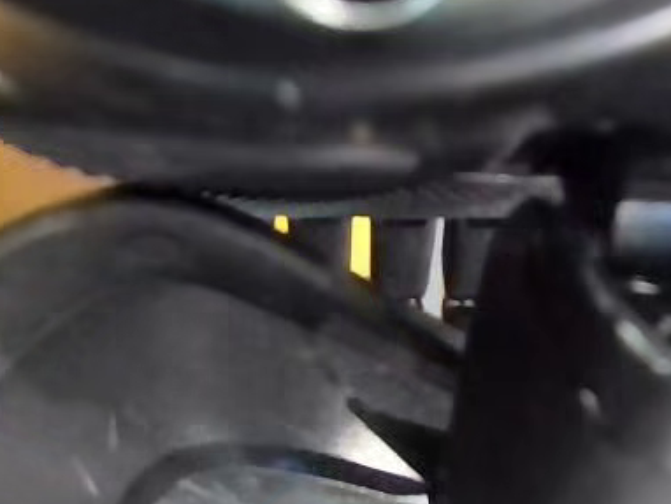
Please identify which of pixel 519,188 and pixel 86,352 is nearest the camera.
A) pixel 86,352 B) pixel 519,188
B)
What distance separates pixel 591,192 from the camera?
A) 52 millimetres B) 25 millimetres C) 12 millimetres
A)
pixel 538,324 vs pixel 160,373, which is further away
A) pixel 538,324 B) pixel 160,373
B)
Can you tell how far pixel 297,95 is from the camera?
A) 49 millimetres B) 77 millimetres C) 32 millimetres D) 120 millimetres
A)
